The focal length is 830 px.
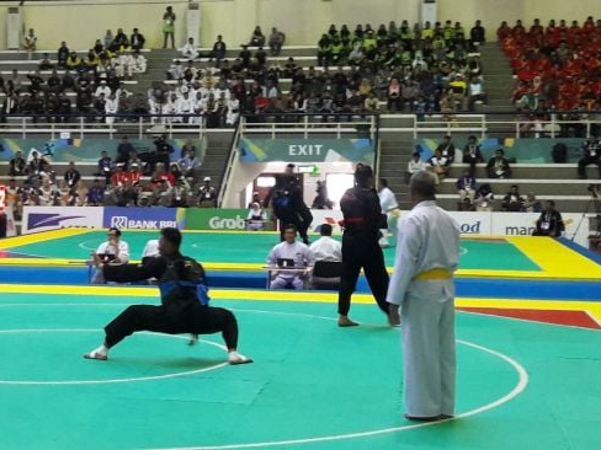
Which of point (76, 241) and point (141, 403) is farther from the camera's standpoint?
point (76, 241)

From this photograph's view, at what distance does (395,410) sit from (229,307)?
16.5 feet

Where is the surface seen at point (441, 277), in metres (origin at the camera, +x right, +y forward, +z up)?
(1.02, 6.01, -0.38)

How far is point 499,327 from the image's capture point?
9.78 meters

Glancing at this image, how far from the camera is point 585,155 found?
2696 cm

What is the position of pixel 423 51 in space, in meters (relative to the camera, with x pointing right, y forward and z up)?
(5.09, 34.59, 7.23)

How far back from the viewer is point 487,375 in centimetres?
746

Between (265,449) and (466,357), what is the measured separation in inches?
132

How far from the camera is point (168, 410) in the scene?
6.20m

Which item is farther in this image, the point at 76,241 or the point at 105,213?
the point at 105,213

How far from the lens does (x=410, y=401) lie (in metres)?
5.98

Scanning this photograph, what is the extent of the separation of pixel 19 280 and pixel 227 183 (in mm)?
14741

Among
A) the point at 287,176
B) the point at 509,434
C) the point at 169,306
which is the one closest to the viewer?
the point at 509,434

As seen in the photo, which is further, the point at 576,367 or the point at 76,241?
the point at 76,241

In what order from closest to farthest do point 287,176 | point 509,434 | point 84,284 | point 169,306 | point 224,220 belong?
1. point 509,434
2. point 169,306
3. point 84,284
4. point 287,176
5. point 224,220

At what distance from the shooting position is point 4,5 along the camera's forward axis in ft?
134

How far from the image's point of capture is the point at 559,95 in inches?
1201

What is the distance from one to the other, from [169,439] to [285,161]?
24.4 m

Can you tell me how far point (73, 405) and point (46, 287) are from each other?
6.74 meters

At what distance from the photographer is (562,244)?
2032 cm

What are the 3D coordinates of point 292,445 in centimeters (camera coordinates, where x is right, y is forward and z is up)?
(-5, 545, -145)

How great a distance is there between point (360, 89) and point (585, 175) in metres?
9.46

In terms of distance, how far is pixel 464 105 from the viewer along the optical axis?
3093 centimetres
